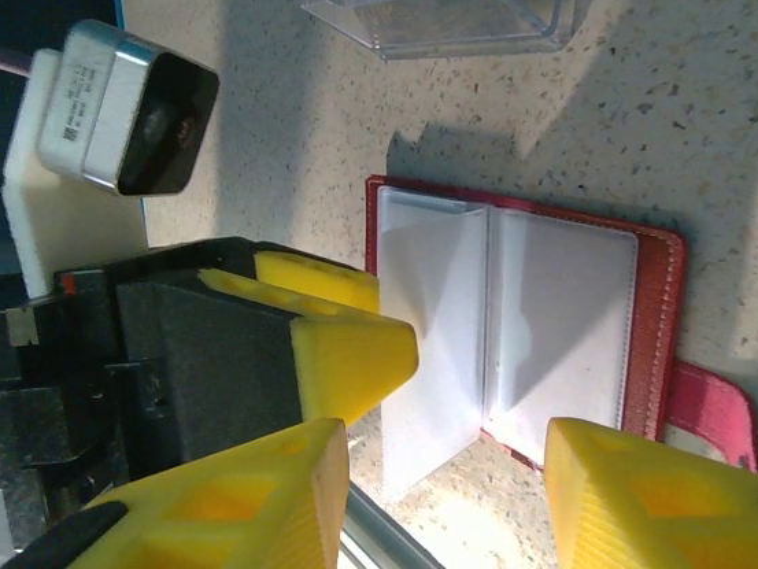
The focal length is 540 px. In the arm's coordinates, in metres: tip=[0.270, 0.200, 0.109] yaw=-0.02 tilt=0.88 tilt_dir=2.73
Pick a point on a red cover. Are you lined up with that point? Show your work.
Red cover: at (705, 405)
Going straight down, the gripper lands at: (696, 323)
Error right in the image ≈ 0.005 m
Error up in the image ≈ -0.024 m
Image right, in the arm's axes = (cos(yaw), sin(yaw)) = (cos(-0.02), sin(-0.02)) = (1.000, -0.020)
Image up, in the arm's axes = (-sin(yaw), cos(yaw)) = (0.020, 1.000)
Move = error right * image right + error up * image up = 0.005 * (1.000, -0.020) + (-0.024) * (0.020, 1.000) = (0.005, -0.024) m
Goal = tip + move = (0.270, 0.200) + (0.005, -0.024) = (0.275, 0.176) m
Length of the move = sqrt(0.005^2 + (-0.024)^2) = 0.025 m
Lined up (within 0.02 m)? 0.025 >= 0.02, so no
